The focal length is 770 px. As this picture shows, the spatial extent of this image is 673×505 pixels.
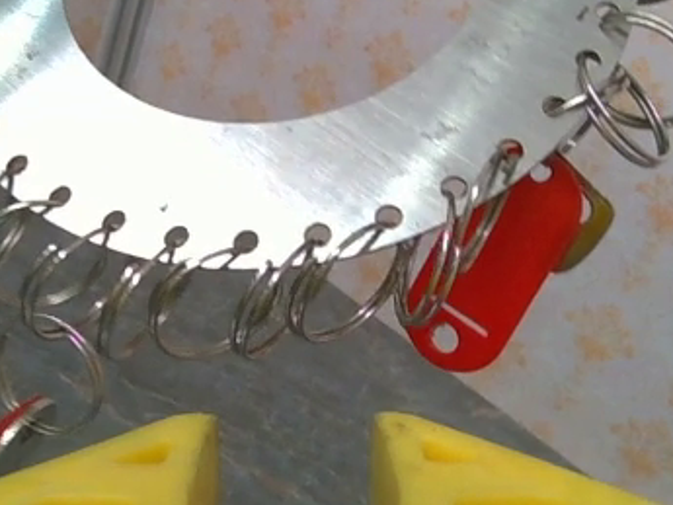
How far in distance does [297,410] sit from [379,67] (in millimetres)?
338

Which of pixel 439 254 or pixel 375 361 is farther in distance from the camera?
pixel 375 361

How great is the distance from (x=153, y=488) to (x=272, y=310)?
60 millimetres

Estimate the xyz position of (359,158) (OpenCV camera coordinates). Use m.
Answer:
(0.004, -0.016, 0.127)

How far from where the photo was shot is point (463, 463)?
0.080 m

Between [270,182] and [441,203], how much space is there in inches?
1.12

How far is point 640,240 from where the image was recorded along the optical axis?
0.616 meters

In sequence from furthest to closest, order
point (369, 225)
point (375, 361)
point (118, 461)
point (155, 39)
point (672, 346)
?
point (155, 39) > point (375, 361) > point (672, 346) > point (369, 225) > point (118, 461)

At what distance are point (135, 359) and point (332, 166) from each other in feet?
1.549

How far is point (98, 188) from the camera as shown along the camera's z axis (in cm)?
12.9

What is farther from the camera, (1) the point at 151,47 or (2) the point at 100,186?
(1) the point at 151,47

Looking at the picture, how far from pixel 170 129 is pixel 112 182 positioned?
14 millimetres

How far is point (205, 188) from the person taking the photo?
12.7cm

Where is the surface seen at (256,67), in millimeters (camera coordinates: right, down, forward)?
(-89, -204, 821)

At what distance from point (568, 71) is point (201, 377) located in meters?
0.483

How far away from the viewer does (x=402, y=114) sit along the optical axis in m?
0.130

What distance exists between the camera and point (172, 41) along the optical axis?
89.4cm

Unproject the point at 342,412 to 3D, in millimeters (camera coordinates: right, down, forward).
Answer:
(3, 121, 602)

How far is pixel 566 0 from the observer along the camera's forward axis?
0.444 feet

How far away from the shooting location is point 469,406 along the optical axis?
2.201 feet

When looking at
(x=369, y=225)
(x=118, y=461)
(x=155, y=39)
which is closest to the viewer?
(x=118, y=461)

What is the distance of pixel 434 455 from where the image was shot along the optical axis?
0.273ft

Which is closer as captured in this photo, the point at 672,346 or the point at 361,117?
the point at 361,117
